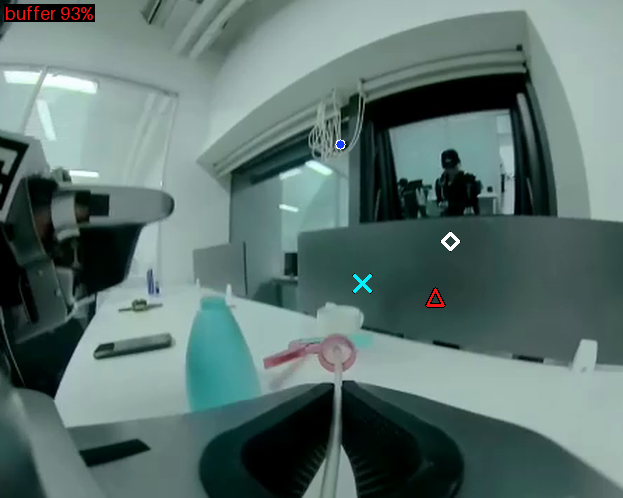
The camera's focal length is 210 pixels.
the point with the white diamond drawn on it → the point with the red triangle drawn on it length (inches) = 4.2
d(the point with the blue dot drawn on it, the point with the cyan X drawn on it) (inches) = 29.5
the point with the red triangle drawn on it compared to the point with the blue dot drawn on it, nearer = point with the red triangle drawn on it
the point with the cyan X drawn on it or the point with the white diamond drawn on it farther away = point with the cyan X drawn on it
